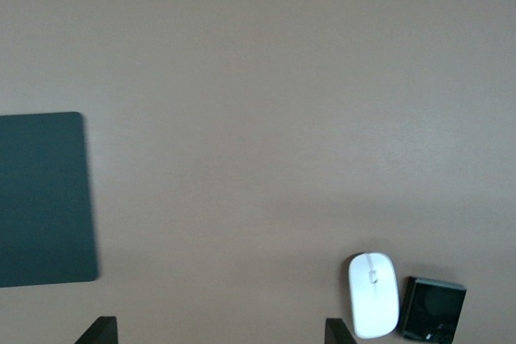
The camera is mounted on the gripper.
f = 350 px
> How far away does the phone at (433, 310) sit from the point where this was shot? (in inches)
18.2 inches
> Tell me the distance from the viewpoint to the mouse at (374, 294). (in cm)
43.8 centimeters
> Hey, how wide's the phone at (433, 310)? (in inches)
3.1 inches
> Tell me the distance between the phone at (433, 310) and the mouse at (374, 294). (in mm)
95 millimeters
